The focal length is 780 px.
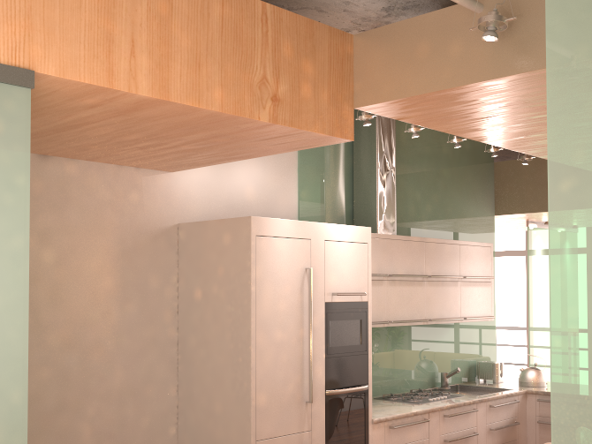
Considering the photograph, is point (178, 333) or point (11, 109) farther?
point (178, 333)

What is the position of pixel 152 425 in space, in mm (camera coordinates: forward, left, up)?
(5014, 937, -1324)

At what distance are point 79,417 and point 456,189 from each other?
4555 millimetres

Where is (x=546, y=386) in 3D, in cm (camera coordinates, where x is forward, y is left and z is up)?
(742, -240, -158)

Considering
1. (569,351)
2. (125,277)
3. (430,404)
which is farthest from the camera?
(430,404)

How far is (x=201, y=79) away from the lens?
11.3 feet

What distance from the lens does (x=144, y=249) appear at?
5.07m

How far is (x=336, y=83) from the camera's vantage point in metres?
4.12

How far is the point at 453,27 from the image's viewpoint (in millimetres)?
3811

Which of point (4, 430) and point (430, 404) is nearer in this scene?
point (4, 430)

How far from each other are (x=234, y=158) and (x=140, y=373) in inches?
59.9

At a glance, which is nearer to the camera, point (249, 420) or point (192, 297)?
point (249, 420)

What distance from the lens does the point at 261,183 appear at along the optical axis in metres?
5.87

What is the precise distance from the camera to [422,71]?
392 centimetres

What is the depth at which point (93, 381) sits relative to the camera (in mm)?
4726

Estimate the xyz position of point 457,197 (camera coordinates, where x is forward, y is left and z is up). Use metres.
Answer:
(7.82, -1.61, 0.24)

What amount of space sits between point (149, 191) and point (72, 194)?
1.88ft

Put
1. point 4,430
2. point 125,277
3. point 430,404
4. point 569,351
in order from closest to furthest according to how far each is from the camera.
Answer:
1. point 569,351
2. point 4,430
3. point 125,277
4. point 430,404

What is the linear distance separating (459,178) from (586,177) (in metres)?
5.72

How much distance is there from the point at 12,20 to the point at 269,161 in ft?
10.6

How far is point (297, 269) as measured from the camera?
506 cm

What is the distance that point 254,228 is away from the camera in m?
4.81

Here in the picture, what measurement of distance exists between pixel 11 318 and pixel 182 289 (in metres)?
2.49
